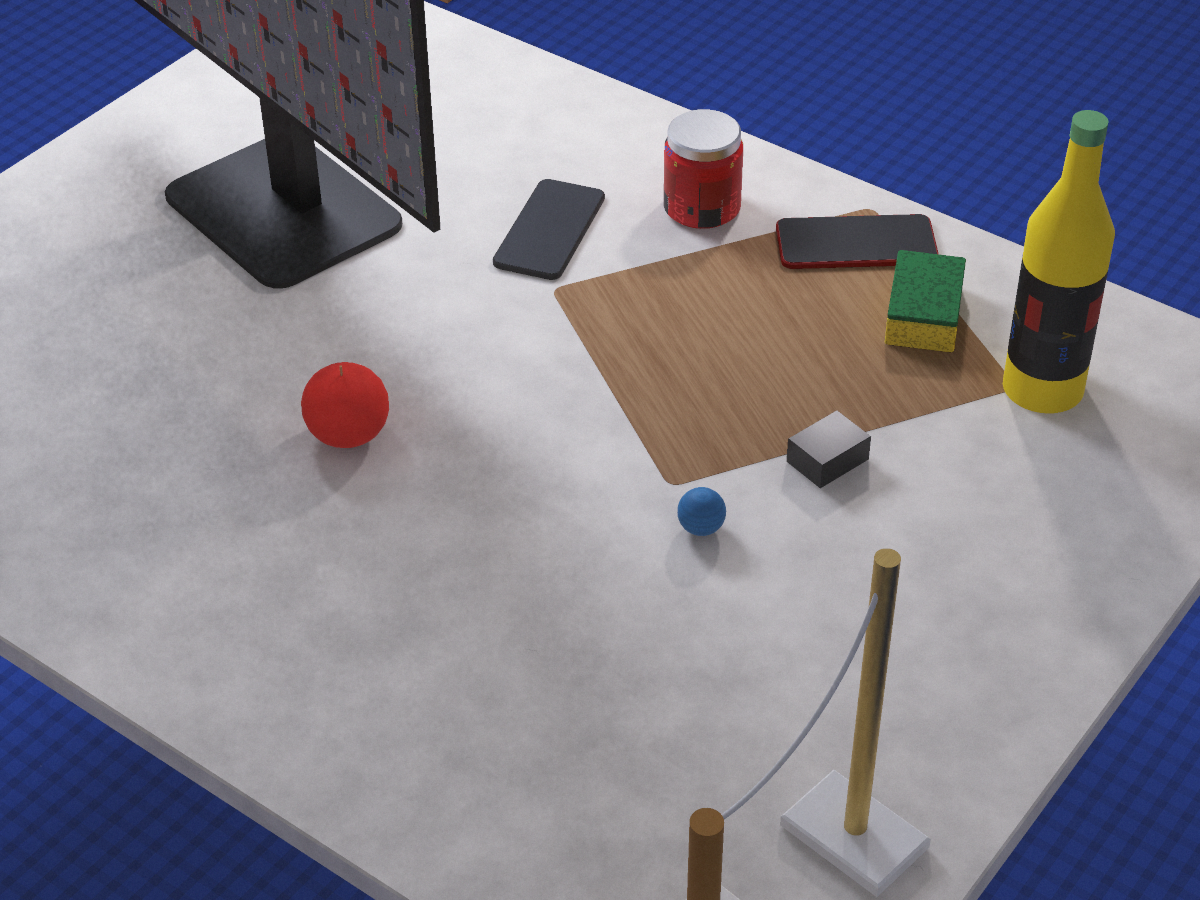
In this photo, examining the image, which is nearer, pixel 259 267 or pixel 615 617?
pixel 615 617

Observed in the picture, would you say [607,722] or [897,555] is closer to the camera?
[897,555]

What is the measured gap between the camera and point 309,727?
1.76 meters

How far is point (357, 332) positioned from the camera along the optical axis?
2.11m

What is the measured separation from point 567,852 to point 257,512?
463 millimetres

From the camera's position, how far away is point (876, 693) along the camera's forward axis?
5.065ft

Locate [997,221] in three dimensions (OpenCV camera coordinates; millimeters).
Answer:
(612, -352, 3359)

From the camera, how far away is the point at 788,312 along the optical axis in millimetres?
2130

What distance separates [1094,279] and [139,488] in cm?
87.0

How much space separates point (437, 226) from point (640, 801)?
1.951 feet

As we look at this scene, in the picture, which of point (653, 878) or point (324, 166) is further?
point (324, 166)

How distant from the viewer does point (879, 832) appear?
1660 mm

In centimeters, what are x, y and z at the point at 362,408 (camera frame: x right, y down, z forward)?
(-21.2, -3.7, 194.9)

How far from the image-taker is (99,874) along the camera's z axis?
249.0cm

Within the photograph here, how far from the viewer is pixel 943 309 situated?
2071 mm

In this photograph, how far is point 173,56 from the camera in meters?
3.71

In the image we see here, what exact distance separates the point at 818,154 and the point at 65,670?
197.5 cm
